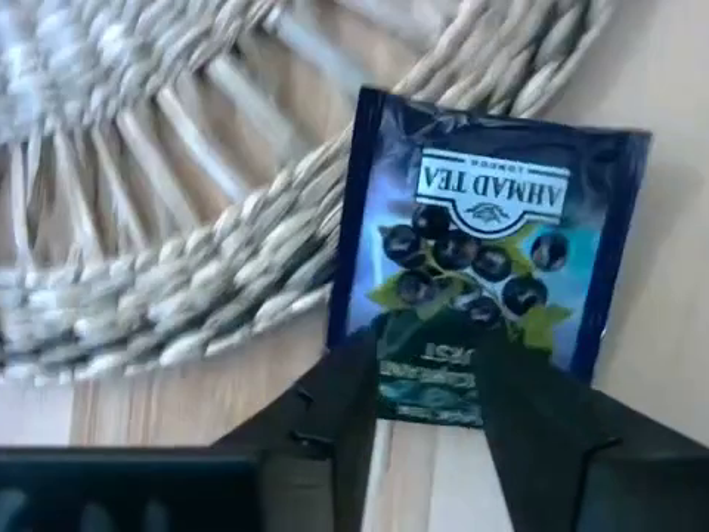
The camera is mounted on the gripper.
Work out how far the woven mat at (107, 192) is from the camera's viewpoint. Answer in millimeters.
139 mm from the camera.
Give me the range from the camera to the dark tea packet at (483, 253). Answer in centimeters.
It's roughly 10.0 cm from the lens.
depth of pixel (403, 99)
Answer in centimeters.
About 9.8 cm.
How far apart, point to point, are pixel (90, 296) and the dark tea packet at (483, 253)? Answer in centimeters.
It's about 10.8 cm.
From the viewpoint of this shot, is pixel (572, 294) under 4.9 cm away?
no
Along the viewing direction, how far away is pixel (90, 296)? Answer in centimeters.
About 13.8 cm from the camera.
